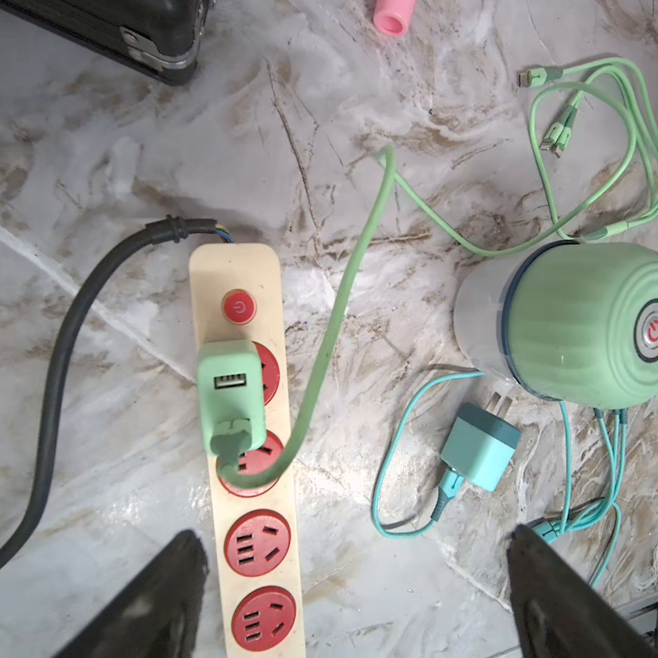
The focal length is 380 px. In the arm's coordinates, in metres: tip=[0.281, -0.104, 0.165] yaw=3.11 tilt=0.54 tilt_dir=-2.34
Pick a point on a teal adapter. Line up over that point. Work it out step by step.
Teal adapter: pixel (481, 447)
Going straight down, the gripper lands at: (270, 408)
Offset right in the picture ≈ 0.137 m
Offset up in the picture ≈ -0.036 m
Picture right, in the arm's axes = (cos(yaw), sin(yaw)) = (cos(3.11), sin(3.11)) = (-1.000, 0.032)
Picture up, in the arm's axes = (-sin(yaw), cos(yaw)) = (-0.032, -1.000)
Move = offset right × picture right + offset up × picture up = 0.137 × (-1.000, 0.032) + (-0.036) × (-0.032, -1.000) = (-0.136, 0.040) m
New position = tip + move = (0.281, -0.104) + (-0.136, 0.040) = (0.145, -0.064) m
Distance to move = √((-0.136)² + 0.040²) = 0.142 m
Already lined up (within 0.02 m)? 0.142 ≥ 0.02, so no
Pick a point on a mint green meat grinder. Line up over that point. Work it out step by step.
Mint green meat grinder: pixel (585, 323)
Going straight down, the gripper lands at: (270, 408)
Offset right in the picture ≈ 0.136 m
Offset up in the picture ≈ 0.046 m
Picture right, in the arm's axes = (cos(yaw), sin(yaw)) = (cos(3.11), sin(3.11)) = (-1.000, 0.032)
Picture up, in the arm's axes = (-sin(yaw), cos(yaw)) = (-0.032, -1.000)
Move = offset right × picture right + offset up × picture up = 0.136 × (-1.000, 0.032) + 0.046 × (-0.032, -1.000) = (-0.137, -0.042) m
New position = tip + move = (0.281, -0.104) + (-0.137, -0.042) = (0.144, -0.146) m
Distance to move = √((-0.137)² + (-0.042)²) = 0.143 m
Already lined up (within 0.02 m)? 0.143 ≥ 0.02, so no
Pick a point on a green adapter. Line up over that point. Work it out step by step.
Green adapter: pixel (231, 401)
Going straight down, the gripper lands at: (270, 408)
Offset right in the picture ≈ -0.024 m
Offset up in the picture ≈ 0.017 m
Picture right, in the arm's axes = (cos(yaw), sin(yaw)) = (cos(3.11), sin(3.11)) = (-1.000, 0.032)
Picture up, in the arm's axes = (-sin(yaw), cos(yaw)) = (-0.032, -1.000)
Move = offset right × picture right + offset up × picture up = -0.024 × (-1.000, 0.032) + 0.017 × (-0.032, -1.000) = (0.023, -0.018) m
New position = tip + move = (0.281, -0.104) + (0.023, -0.018) = (0.304, -0.122) m
Distance to move = √(0.023² + (-0.018)²) = 0.029 m
Already lined up (within 0.02 m)? 0.029 ≥ 0.02, so no
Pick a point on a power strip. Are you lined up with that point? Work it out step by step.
Power strip: pixel (256, 567)
Going straight down, the gripper lands at: (270, 408)
Offset right in the picture ≈ -0.009 m
Offset up in the picture ≈ -0.084 m
Picture right, in the arm's axes = (cos(yaw), sin(yaw)) = (cos(3.11), sin(3.11)) = (-1.000, 0.032)
Picture up, in the arm's axes = (-sin(yaw), cos(yaw)) = (-0.032, -1.000)
Move = offset right × picture right + offset up × picture up = -0.009 × (-1.000, 0.032) + (-0.084) × (-0.032, -1.000) = (0.012, 0.084) m
New position = tip + move = (0.281, -0.104) + (0.012, 0.084) = (0.293, -0.020) m
Distance to move = √(0.012² + 0.084²) = 0.085 m
Lined up (within 0.02 m)? 0.085 ≥ 0.02, so no
